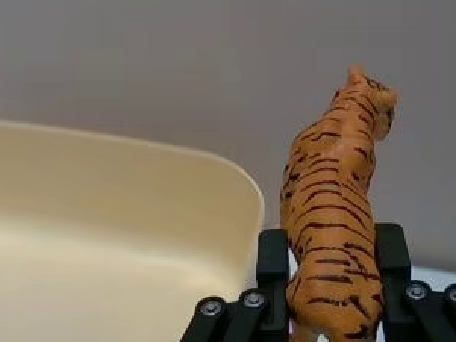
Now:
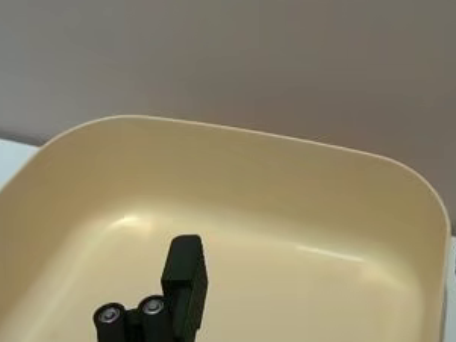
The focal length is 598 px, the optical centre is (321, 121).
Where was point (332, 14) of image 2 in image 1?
[157, 19]
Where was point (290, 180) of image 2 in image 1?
[114, 185]
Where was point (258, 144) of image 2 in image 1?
[82, 147]
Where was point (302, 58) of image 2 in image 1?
[129, 63]
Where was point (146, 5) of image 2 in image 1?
out of view
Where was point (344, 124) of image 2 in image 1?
[172, 133]
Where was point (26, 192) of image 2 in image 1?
out of view
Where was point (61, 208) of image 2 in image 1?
out of view
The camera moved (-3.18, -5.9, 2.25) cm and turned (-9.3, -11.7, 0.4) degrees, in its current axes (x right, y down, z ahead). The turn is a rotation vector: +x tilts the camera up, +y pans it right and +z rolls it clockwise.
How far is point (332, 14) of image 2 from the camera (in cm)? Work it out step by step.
In image 1: (157, 19)
Lens distortion: small
Without the rotation = (157, 19) rotated by (9.3, 11.7, -0.4) degrees = (278, -79)
Disparity in y = -79 - 14 = -93 px
Pixels from centre = -79 - 121 = -200 px
Depth = (focal length × move down - pixels from centre × move ahead) / disparity = (598 × (-5.9) - (-200) × 2.25) / (-93) = (-3528.2 - (-450)) / (-93) = -3078.2 / (-93) = 33.1 cm
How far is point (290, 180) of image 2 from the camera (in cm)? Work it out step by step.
In image 1: (114, 185)
Lens distortion: small
Without the rotation = (114, 185) rotated by (9.3, 11.7, -0.4) degrees = (244, 88)
Disparity in y = 88 - 180 = -92 px
Pixels from centre = 88 - 121 = -33 px
Depth = (focal length × move down - pixels from centre × move ahead) / disparity = (598 × (-5.9) - (-33) × 2.25) / (-92) = (-3528.2 - (-74.25)) / (-92) = -3453.95 / (-92) = 37.5 cm
